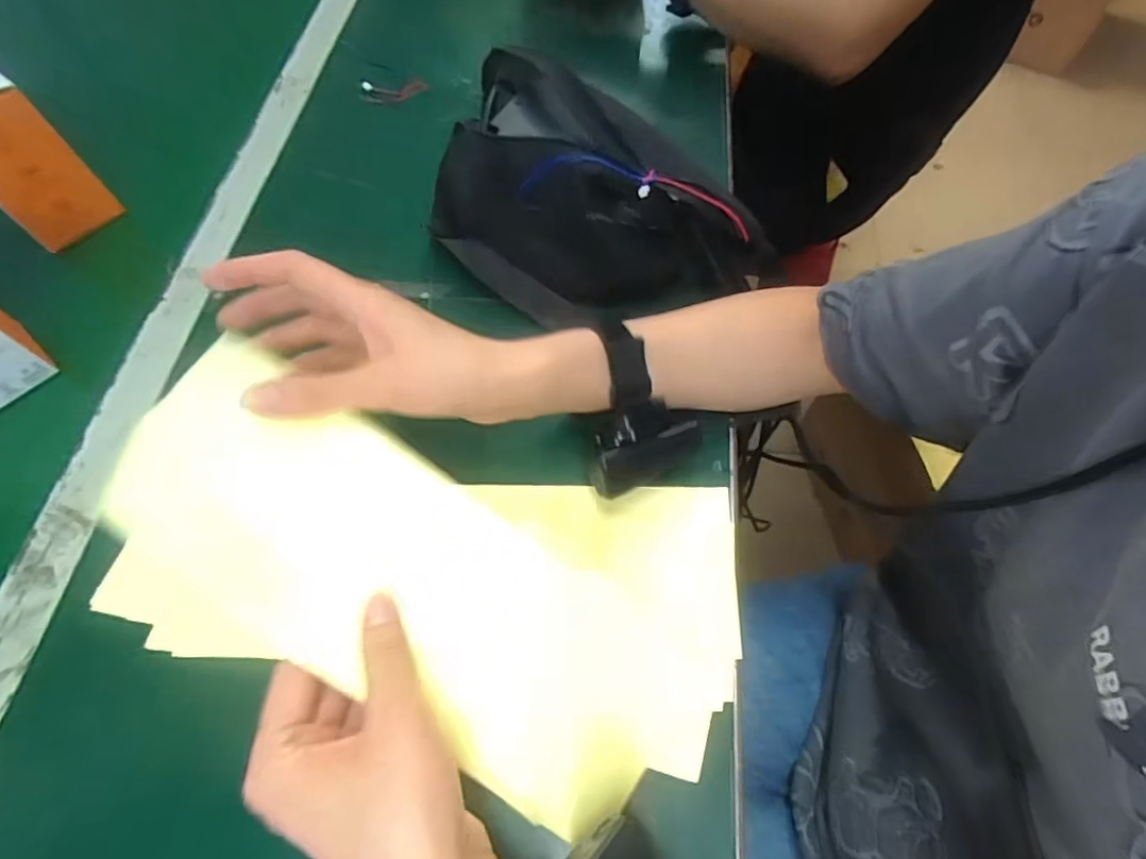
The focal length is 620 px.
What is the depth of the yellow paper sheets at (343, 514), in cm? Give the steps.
Endpoints: (100, 497), (733, 690)
Real size ≈ 36.1 cm
Size in the image = √((733 - 100)² + (690 - 497)²) = 662 px
Depth = focal length × real size / size in the image = 620 × 36.1 / 662 = 33.8 cm
